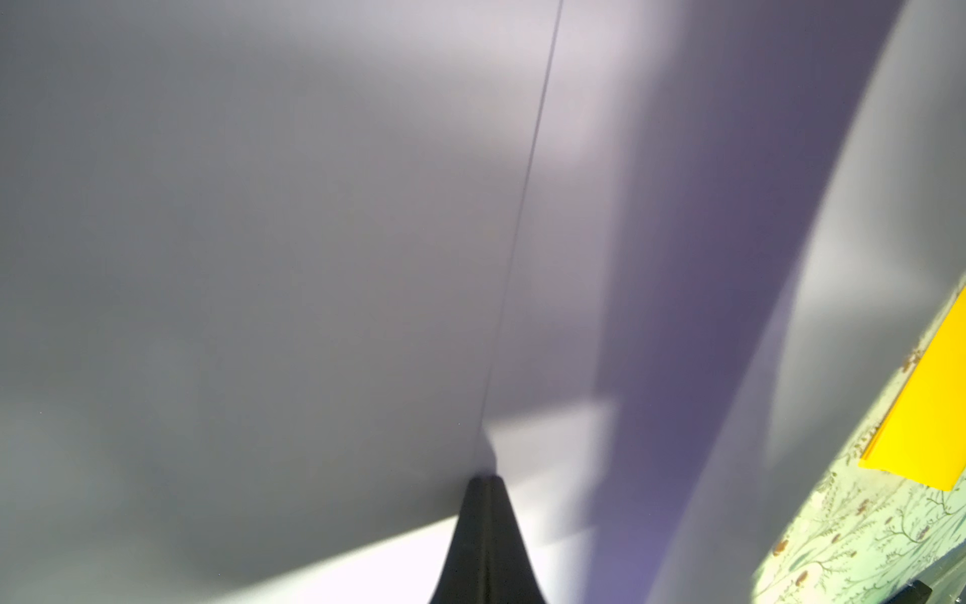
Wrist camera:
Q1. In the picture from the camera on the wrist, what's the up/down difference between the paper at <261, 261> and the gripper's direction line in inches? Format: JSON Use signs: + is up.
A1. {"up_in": 2.6}

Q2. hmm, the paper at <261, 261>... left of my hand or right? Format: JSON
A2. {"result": "left"}

